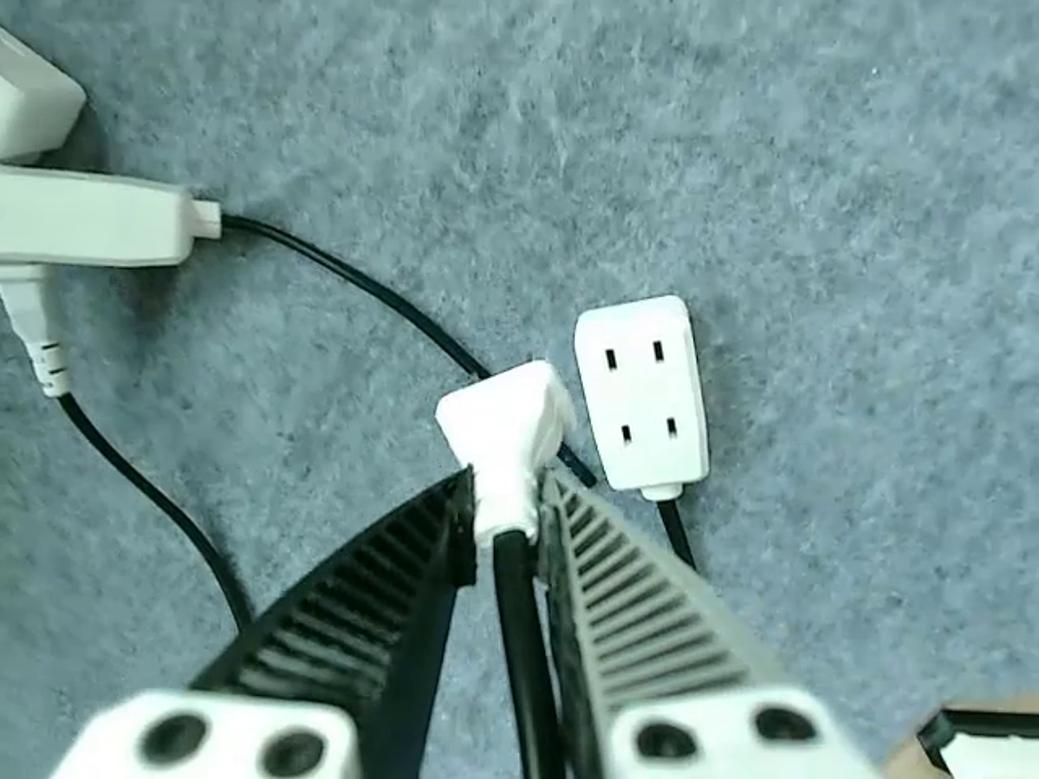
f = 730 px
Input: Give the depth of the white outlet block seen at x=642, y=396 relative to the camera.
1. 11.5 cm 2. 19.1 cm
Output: 2
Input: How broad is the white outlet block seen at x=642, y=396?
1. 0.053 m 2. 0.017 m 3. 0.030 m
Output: 3
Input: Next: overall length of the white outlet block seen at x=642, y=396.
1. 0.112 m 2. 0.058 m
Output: 2
